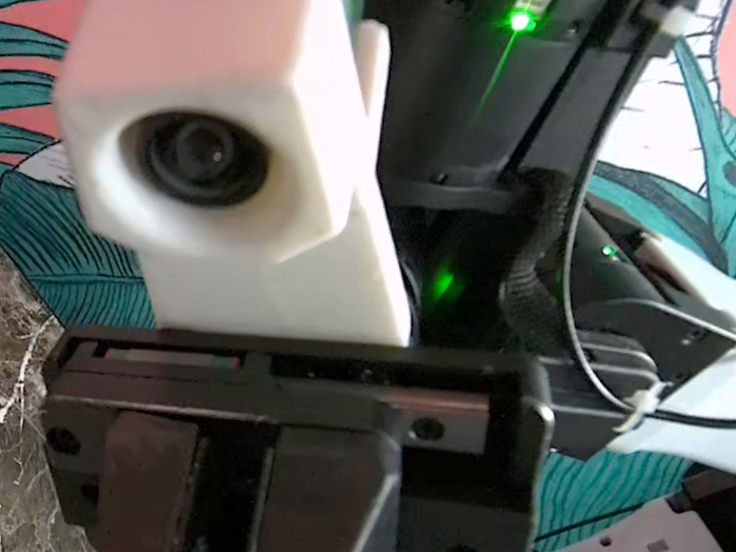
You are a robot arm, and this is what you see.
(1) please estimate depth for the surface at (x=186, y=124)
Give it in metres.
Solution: The surface at (x=186, y=124) sits about 0.091 m away.
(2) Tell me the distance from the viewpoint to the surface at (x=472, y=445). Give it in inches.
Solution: I'd estimate 5.9 in.
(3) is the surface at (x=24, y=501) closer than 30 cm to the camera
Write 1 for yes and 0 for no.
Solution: 0
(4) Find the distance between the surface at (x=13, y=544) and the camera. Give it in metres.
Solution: The camera is 0.411 m from the surface at (x=13, y=544).
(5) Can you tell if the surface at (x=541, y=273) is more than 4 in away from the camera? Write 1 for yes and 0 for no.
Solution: 1
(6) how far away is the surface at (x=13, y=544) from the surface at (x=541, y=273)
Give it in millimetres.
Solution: approx 365 mm
